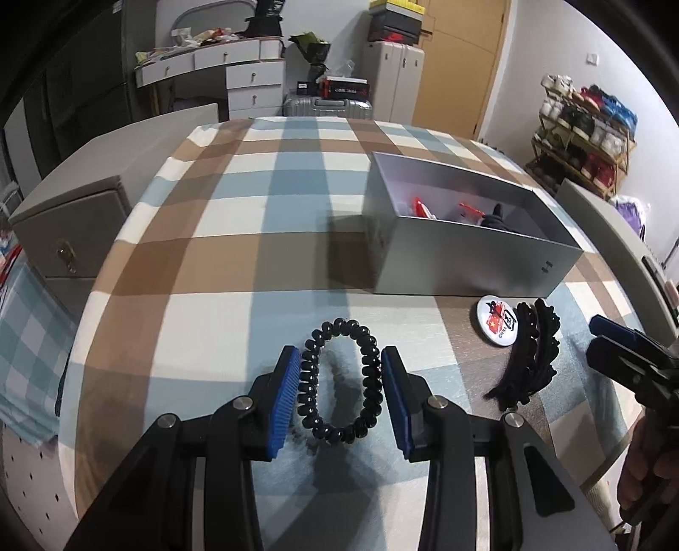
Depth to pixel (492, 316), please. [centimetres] 16.6 cm.
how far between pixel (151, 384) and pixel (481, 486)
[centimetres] 19.9 cm.
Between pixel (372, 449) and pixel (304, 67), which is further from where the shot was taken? Pixel (304, 67).
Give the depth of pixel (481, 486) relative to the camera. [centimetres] 9.8 cm.
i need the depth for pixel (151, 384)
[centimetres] 11.8 cm.
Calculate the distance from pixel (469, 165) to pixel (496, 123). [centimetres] 218.4 cm.
